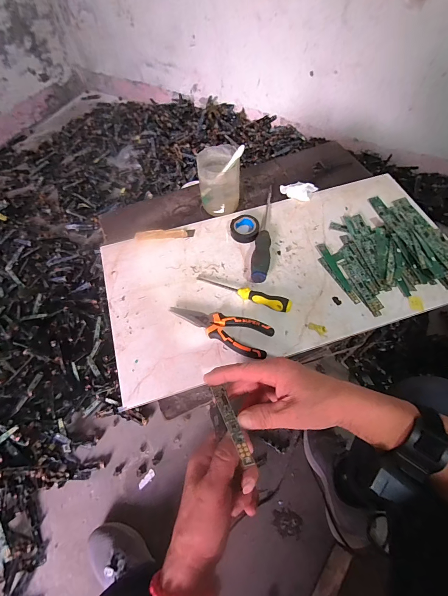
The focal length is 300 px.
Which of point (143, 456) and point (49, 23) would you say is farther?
point (49, 23)

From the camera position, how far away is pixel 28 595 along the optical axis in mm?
629

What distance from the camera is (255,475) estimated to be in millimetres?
302

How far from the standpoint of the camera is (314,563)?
63.7 cm

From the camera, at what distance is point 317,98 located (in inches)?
43.81

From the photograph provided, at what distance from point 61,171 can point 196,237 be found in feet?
3.39

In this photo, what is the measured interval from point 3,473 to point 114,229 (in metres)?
0.61

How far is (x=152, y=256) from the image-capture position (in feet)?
1.70

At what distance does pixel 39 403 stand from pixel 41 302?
0.989 feet

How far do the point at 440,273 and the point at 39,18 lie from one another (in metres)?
1.77

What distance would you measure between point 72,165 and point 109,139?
20.1 centimetres

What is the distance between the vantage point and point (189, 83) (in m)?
1.30

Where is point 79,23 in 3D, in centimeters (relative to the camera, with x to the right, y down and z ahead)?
(-62.8, -119.4, 130.7)

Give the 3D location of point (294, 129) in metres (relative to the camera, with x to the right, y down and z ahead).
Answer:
(0.288, -0.694, 1.234)

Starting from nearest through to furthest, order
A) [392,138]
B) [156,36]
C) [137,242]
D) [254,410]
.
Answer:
1. [254,410]
2. [137,242]
3. [392,138]
4. [156,36]

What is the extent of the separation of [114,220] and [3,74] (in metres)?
1.21

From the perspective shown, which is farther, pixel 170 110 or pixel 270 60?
pixel 170 110

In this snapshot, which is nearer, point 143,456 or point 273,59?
point 143,456

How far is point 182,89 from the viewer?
1.33 m

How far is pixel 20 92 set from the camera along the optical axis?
1.29 meters

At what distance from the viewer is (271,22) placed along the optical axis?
101.6 cm

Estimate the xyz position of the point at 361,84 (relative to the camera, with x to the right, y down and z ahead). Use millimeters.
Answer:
(466, -726, 1017)

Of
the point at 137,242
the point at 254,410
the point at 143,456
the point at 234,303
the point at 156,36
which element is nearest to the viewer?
the point at 254,410
